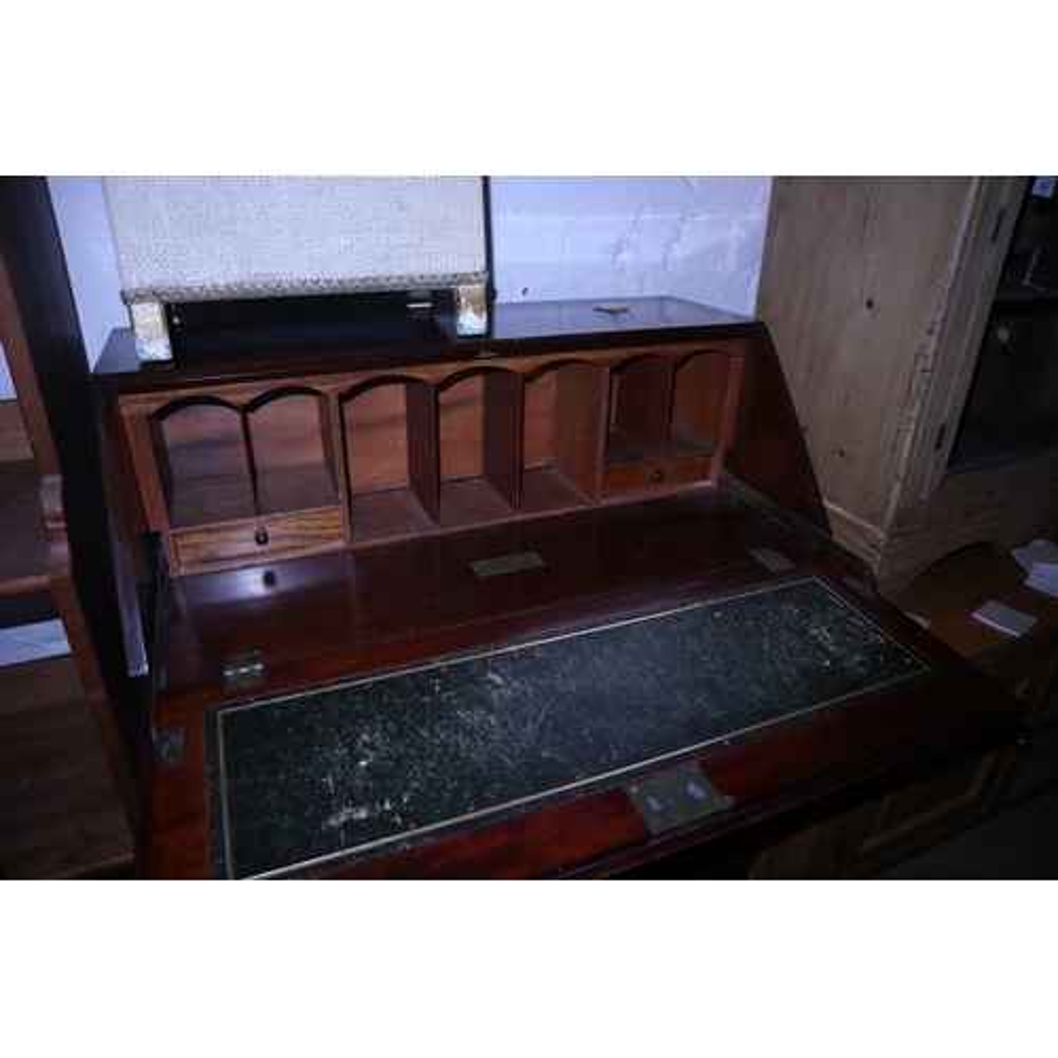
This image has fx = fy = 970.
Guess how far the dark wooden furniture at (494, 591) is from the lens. About 1.061 m from the camera.
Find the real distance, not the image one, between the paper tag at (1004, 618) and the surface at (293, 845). About 1.008 m.
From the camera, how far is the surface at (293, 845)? Depth: 0.762 m.
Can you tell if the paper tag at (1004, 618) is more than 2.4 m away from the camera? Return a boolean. false
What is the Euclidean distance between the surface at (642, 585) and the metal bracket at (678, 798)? Close to 0.311 m.
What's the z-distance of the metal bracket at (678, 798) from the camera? Looks like 0.815 m.
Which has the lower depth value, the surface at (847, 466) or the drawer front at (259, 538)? The drawer front at (259, 538).
